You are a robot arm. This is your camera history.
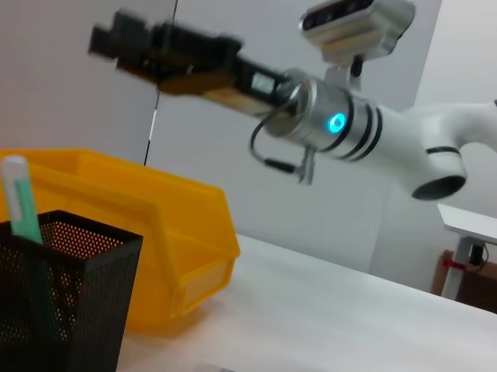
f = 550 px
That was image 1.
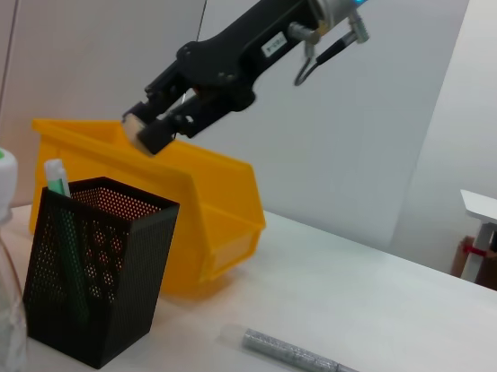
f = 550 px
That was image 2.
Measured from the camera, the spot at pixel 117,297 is 37.1 cm away.
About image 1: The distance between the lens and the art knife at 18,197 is 33.2 cm.
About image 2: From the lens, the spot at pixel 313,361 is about 45.6 cm away.
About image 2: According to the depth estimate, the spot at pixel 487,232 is 204.0 cm from the camera.
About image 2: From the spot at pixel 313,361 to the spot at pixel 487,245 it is 179.0 cm.
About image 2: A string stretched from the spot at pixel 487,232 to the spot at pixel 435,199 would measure 54.0 cm.
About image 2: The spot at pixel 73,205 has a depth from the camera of 36.7 cm.
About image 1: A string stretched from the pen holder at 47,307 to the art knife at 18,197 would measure 6.9 cm.
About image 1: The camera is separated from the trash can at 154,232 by 44.6 cm.
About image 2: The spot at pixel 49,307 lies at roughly 38.4 cm from the camera.
